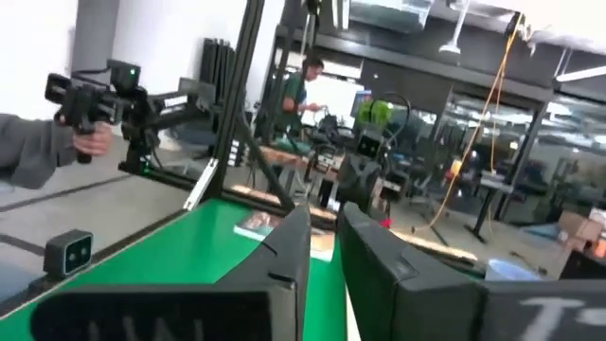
greater camera distance (point (450, 176), point (376, 228)) ... point (450, 176)
point (183, 178) vs point (52, 33) nearer ... point (183, 178)
camera range to point (19, 326) ... 0.32 m
range to point (499, 55) ... 4.01 m
range to point (344, 93) ... 4.21 m
